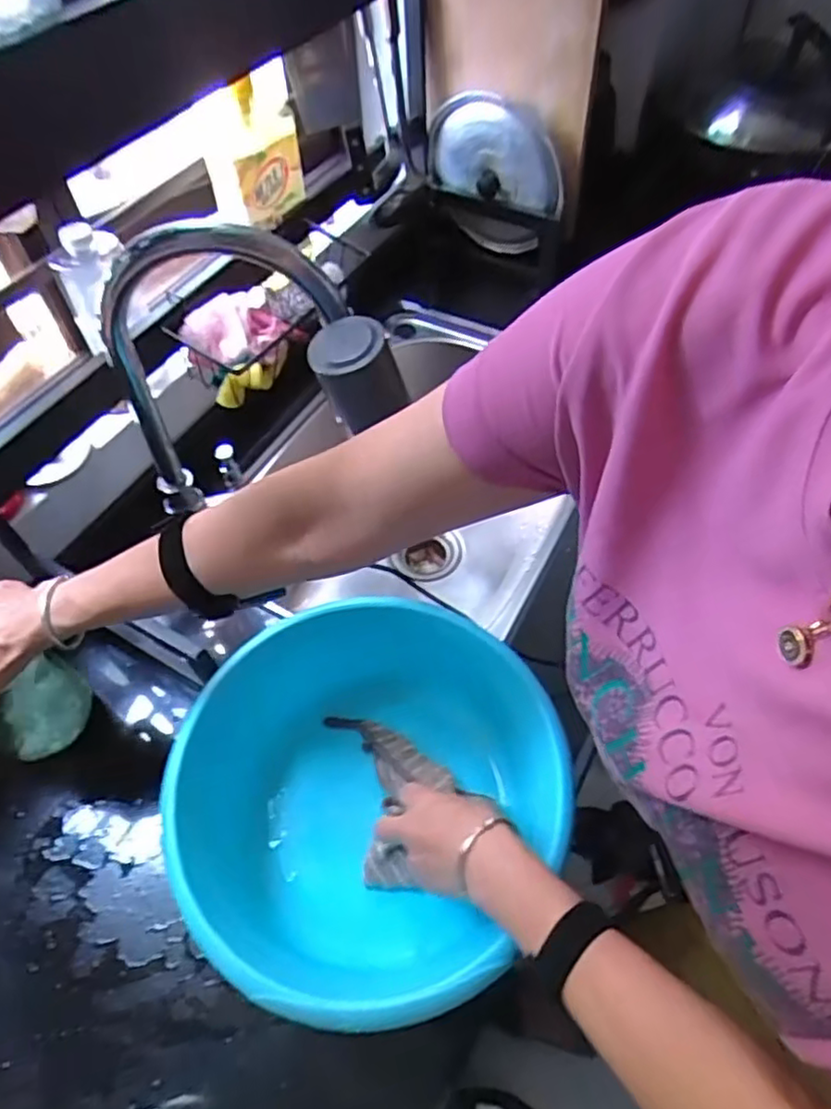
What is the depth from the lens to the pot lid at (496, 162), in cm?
93.8
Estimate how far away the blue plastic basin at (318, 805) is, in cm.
55.3
